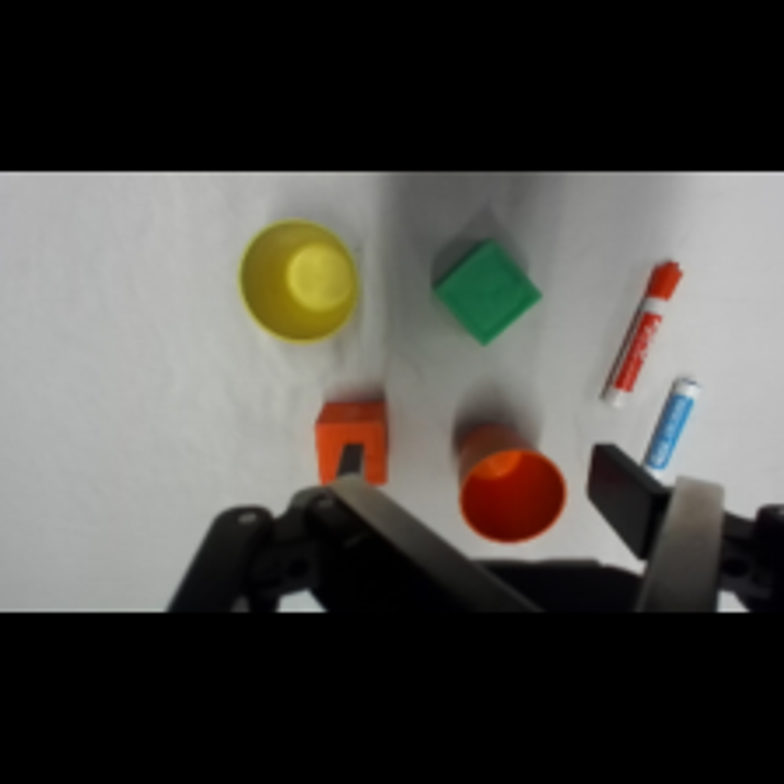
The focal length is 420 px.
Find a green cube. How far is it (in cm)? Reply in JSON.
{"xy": [484, 288], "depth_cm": 30.7}
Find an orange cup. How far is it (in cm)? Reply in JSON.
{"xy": [509, 488], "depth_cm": 38.6}
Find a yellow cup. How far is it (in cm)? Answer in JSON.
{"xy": [299, 281], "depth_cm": 35.3}
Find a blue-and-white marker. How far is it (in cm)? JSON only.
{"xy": [670, 421], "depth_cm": 37.2}
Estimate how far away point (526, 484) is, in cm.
37.2
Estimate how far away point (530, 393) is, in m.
0.382
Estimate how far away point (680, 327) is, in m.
0.363
